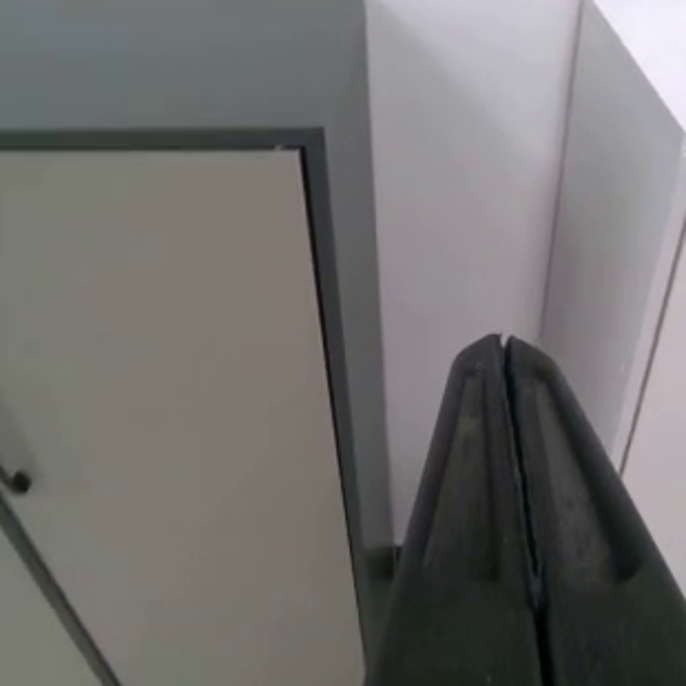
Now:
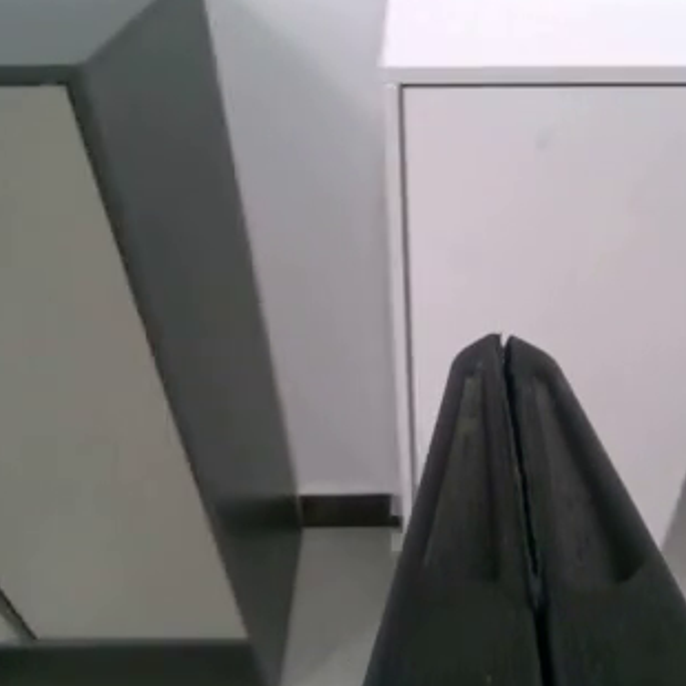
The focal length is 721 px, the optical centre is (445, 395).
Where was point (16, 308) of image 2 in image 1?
[191, 392]
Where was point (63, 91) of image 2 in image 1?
[296, 155]
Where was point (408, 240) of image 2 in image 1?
[663, 322]
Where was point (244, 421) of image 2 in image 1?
[378, 485]
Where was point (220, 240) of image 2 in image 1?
[370, 292]
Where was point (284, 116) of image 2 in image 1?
[439, 154]
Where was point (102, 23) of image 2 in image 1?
[314, 66]
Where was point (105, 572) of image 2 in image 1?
[232, 655]
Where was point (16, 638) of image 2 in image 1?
out of view
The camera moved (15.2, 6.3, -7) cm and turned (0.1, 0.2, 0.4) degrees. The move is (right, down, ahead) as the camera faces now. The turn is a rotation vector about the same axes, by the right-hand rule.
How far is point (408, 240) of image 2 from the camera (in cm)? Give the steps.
Same point in image 1: (663, 322)
Lens distortion: small
With the camera's turn undone = (663, 322) rotated by (-0.1, -0.2, -0.4) degrees = (660, 322)
Disparity in x = 660 - 408 = 252 px
Pixels from centre = 660 - 445 = 215 px
Depth = (focal length * move right - pixels from centre * move ahead) / disparity = (721 * 15.2 - 215 * (-7)) / 252 = (10959.2 - (-1505)) / 252 = 12464.2 / 252 = 49.5 cm
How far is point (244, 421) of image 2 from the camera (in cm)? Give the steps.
Same point in image 1: (378, 485)
Lens distortion: small
With the camera's turn undone = (378, 485) rotated by (-0.1, -0.2, -0.4) degrees = (376, 487)
Disparity in x = 376 - 244 = 132 px
Pixels from centre = 376 - 445 = -69 px
Depth = (focal length * move right - pixels from centre * move ahead) / disparity = (721 * 15.2 - (-69) * (-7)) / 132 = (10959.2 - 483) / 132 = 10476.2 / 132 = 79.4 cm
